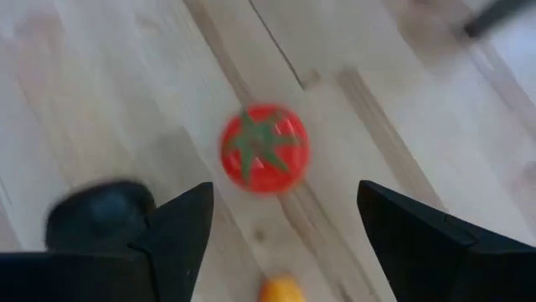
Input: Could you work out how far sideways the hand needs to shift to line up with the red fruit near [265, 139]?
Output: Left: 0.012 m
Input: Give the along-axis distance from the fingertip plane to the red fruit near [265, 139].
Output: 0.043 m
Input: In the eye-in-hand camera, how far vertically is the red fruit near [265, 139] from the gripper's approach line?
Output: Up: 0.009 m
